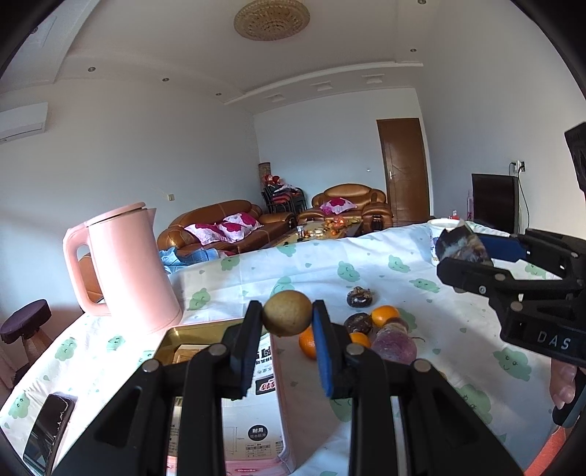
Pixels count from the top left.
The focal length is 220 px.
The round brown fruit has a width of 25 mm.
From the camera's viewpoint, the farther of the open tin and the round brown fruit is the open tin.
